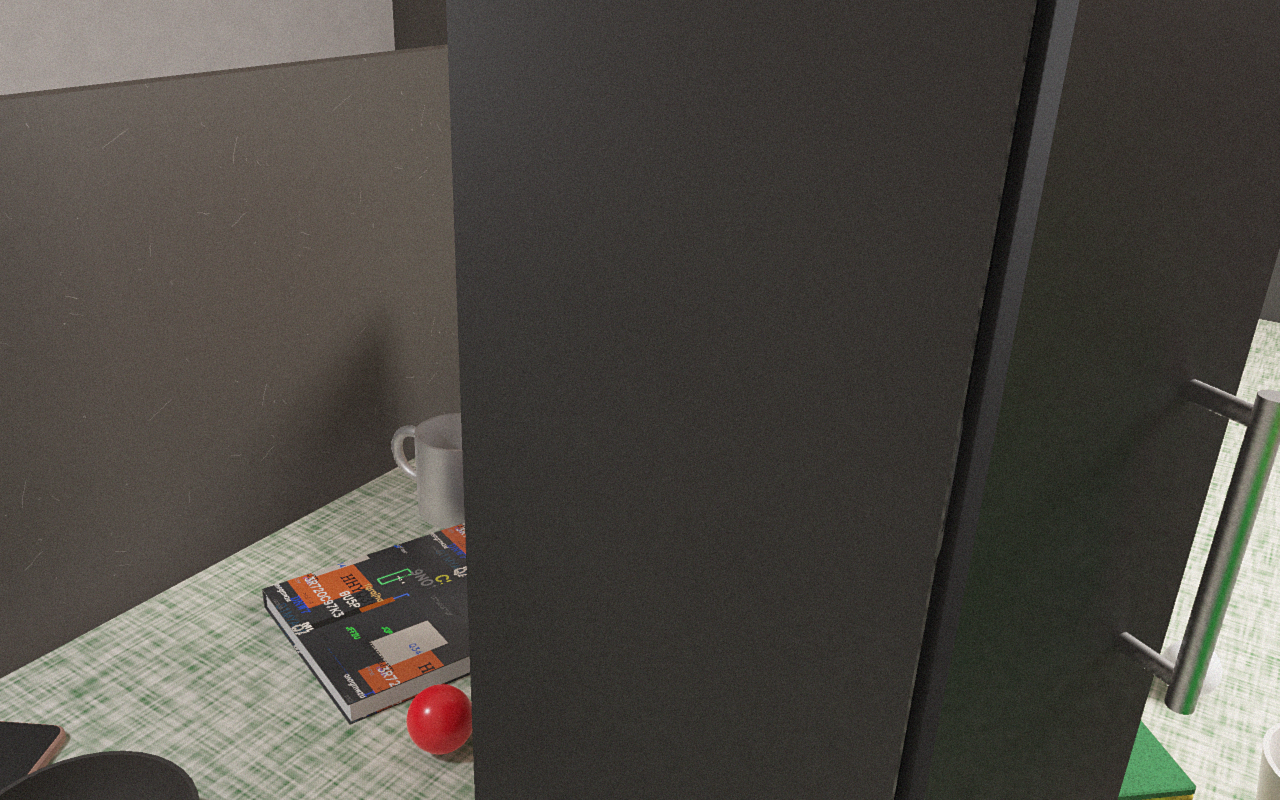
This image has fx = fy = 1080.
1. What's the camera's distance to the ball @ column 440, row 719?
~0.666 m
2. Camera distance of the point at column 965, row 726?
~0.406 m
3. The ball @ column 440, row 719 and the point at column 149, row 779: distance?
~0.167 m
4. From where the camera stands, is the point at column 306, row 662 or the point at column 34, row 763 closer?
The point at column 34, row 763
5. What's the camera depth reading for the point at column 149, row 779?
~0.618 m
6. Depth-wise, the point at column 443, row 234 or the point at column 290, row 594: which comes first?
The point at column 290, row 594
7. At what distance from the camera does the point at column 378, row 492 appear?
~0.987 m
